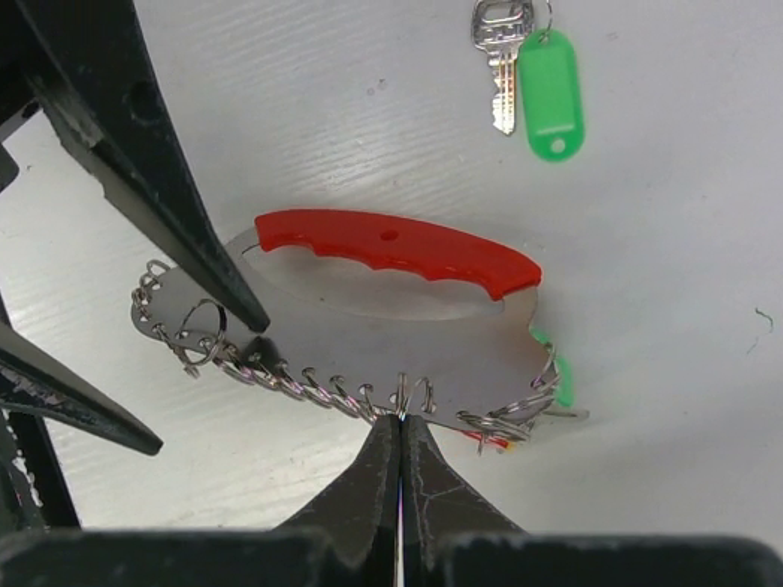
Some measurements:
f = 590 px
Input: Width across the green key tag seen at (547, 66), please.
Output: roughly 0.8 in
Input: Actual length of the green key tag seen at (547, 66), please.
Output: I'd guess 1.9 in.
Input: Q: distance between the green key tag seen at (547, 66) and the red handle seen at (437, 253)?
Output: ~3.3 in
